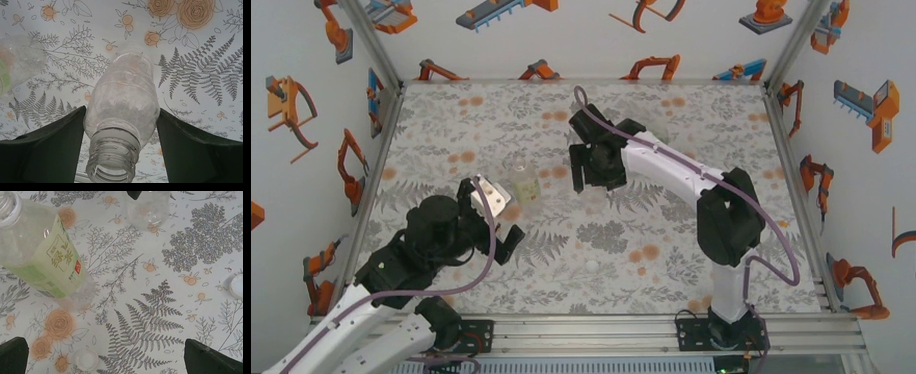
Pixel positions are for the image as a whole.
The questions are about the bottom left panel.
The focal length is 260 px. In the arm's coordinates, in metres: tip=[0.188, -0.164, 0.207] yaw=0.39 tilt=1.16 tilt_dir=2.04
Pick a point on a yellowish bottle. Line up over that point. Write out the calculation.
Yellowish bottle: at (27, 232)
Going straight down, the gripper lands at: (130, 367)
Error right in the picture ≈ -0.063 m
Error up in the picture ≈ 0.089 m
Picture right, in the arm's axes = (cos(yaw), sin(yaw)) = (cos(0.39), sin(0.39)) = (0.925, 0.380)
Picture up, in the arm's axes = (-sin(yaw), cos(yaw)) = (-0.380, 0.925)
Move = error right × picture right + error up × picture up = -0.063 × (0.925, 0.380) + 0.089 × (-0.380, 0.925) = (-0.092, 0.058) m
Target = tip + move = (0.188, -0.164) + (-0.092, 0.058) = (0.096, -0.106) m
Distance to move = √((-0.092)² + 0.058²) = 0.109 m
Lined up before the move (within 0.02 m)? 0.109 ≥ 0.02, so no
